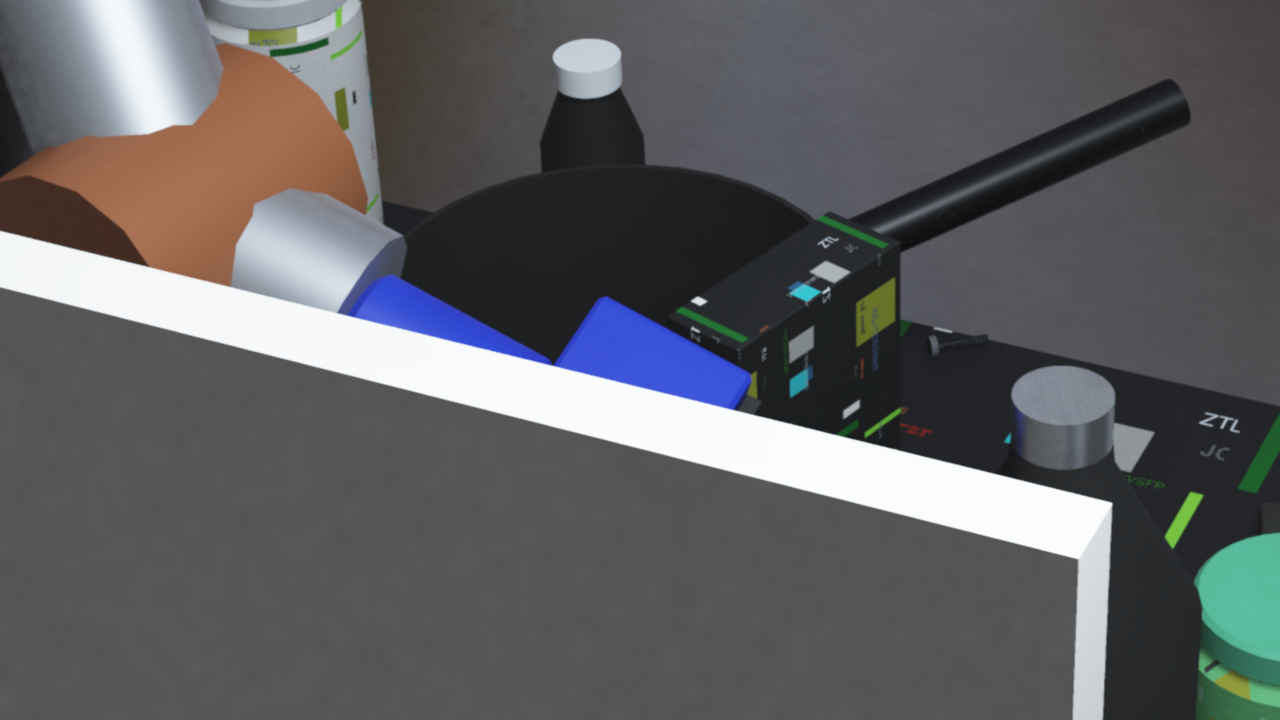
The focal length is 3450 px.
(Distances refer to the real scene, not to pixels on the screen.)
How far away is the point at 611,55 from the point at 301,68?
15.2 centimetres

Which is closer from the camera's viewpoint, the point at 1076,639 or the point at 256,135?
the point at 1076,639

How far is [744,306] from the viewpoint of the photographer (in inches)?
49.91

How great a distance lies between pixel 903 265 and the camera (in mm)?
3250

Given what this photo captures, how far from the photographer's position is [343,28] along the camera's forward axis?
1.579 m

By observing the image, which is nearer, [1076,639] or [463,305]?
[1076,639]

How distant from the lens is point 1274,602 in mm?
1235

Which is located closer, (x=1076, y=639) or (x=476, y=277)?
(x=1076, y=639)

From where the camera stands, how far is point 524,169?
342.1cm

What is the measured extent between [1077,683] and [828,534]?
6.0 centimetres

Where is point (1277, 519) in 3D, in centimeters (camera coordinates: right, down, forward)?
(26.7, 6.7, 144.6)

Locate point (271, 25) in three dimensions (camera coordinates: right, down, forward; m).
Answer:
(-0.167, -0.151, 1.562)

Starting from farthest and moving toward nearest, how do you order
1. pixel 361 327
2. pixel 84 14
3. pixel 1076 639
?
1. pixel 84 14
2. pixel 361 327
3. pixel 1076 639

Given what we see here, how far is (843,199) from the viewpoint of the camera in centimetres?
335.0

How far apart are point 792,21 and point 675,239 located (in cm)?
215.9

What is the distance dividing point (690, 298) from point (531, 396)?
77.5 centimetres

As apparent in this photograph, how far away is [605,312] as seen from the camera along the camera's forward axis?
1.130 meters

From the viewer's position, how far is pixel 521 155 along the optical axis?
135.57 inches

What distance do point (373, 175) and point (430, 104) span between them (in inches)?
75.04

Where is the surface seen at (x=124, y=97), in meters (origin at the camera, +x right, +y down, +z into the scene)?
(-0.165, -0.084, 1.105)

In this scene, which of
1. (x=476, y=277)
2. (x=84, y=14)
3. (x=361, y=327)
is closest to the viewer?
(x=361, y=327)

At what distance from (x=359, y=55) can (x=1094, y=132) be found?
35.2 cm

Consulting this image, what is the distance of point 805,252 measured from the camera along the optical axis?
4.252 feet
